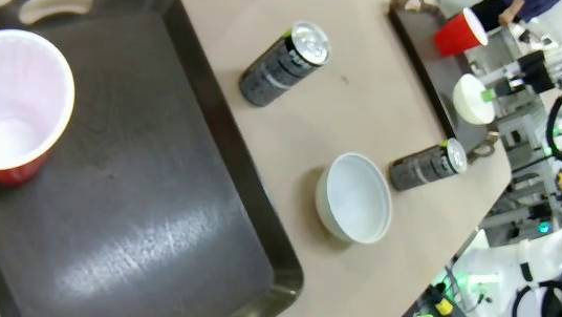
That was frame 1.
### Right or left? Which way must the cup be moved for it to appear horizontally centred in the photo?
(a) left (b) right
(b)

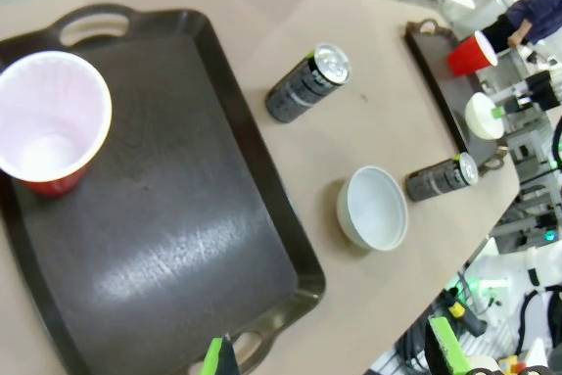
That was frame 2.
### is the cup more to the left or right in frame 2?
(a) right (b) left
(b)

